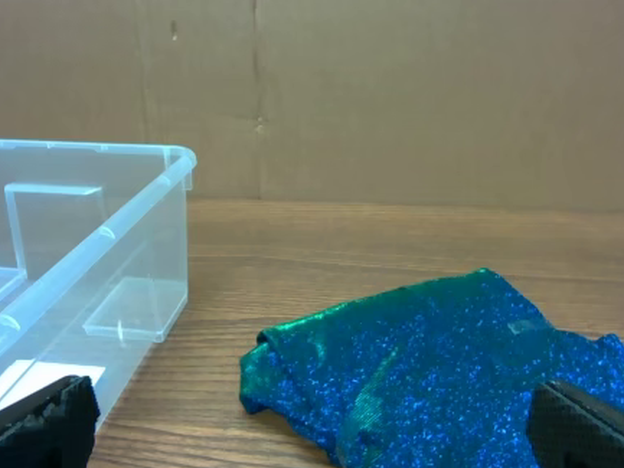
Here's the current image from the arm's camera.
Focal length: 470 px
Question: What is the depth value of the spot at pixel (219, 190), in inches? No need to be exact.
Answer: 26in.

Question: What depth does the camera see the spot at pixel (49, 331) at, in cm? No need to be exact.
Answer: 23cm.

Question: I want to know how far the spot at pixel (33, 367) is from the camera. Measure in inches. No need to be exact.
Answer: 9in.

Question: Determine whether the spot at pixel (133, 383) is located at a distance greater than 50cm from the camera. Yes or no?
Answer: No.

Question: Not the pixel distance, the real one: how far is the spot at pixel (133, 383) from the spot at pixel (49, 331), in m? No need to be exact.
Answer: 0.13m.

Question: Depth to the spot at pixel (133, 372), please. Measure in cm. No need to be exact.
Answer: 34cm.

